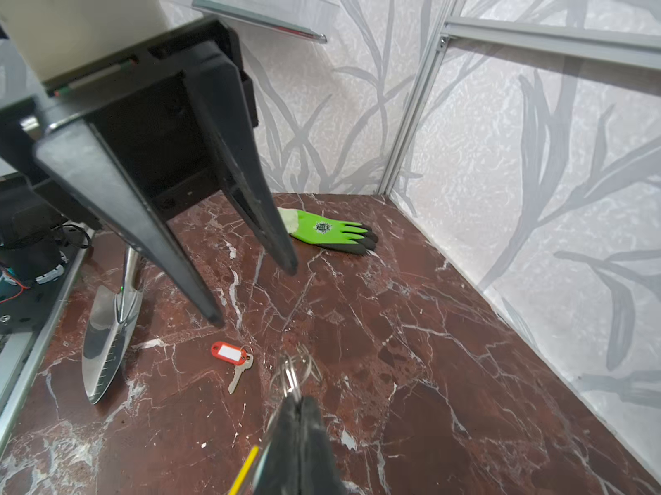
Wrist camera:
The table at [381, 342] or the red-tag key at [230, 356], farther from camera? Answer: table
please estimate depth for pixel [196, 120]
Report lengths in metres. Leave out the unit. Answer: 0.116
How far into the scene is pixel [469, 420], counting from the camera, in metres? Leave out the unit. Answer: 0.383
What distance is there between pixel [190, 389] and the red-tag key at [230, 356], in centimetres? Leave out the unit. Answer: 5.8
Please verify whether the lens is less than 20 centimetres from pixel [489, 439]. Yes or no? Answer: no
